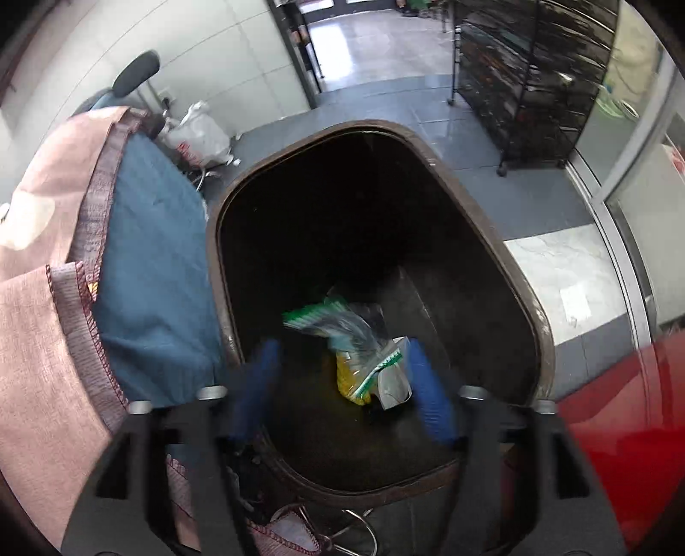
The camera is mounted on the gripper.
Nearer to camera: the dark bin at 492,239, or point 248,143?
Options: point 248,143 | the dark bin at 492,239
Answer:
the dark bin at 492,239
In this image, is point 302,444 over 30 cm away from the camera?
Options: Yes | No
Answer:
No
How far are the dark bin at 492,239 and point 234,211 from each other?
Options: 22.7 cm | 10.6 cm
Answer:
22.7 cm
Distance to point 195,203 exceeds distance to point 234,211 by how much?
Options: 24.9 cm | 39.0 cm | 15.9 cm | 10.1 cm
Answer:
24.9 cm
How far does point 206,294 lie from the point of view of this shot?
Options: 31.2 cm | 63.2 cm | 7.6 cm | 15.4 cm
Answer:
31.2 cm
